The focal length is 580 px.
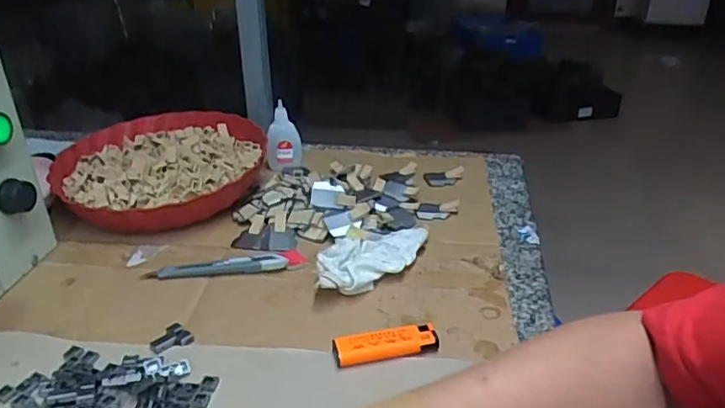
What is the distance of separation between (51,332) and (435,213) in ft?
1.281

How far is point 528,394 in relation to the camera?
310 mm

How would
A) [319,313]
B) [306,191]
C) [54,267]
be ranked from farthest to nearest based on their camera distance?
[306,191]
[54,267]
[319,313]

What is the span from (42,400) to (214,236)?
23.4 centimetres

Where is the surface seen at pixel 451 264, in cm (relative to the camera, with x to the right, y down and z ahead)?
(8.6, 5.8, 55.7)

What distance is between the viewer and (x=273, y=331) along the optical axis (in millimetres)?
474

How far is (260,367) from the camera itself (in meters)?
0.435

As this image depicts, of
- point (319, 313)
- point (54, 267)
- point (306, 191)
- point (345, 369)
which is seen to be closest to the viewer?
point (345, 369)

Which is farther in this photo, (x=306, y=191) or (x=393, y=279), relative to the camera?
(x=306, y=191)

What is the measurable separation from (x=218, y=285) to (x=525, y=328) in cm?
27.4

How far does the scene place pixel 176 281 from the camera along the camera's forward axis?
529mm

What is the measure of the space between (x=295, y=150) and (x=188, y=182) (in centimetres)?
16.1

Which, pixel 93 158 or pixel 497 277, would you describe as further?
pixel 93 158

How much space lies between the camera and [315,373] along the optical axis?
428 millimetres

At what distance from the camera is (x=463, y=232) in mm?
619

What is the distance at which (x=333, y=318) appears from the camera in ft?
1.595

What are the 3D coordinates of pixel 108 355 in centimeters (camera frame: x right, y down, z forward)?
(-19.8, 11.8, 44.7)

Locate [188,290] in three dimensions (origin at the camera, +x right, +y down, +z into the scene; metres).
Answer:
(-0.155, 0.077, 0.514)

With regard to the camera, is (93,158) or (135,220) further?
(93,158)

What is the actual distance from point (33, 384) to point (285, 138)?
414 mm

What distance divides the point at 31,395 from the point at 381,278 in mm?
286

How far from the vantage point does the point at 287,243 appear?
1.937ft

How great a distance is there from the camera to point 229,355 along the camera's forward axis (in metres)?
0.443
